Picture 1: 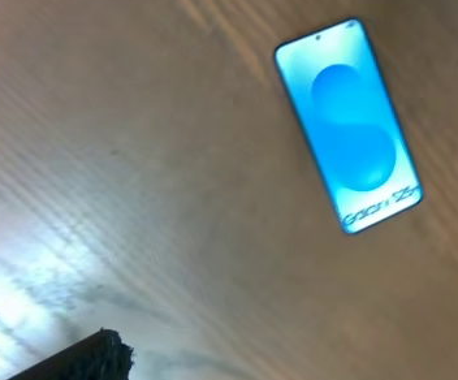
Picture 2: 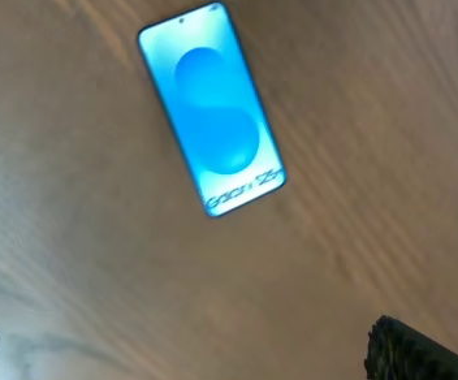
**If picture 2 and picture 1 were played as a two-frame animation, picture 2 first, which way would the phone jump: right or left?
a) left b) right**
b)

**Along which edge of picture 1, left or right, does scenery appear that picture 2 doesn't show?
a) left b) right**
a)

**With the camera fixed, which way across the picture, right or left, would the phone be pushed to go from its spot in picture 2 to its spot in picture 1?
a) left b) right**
b)

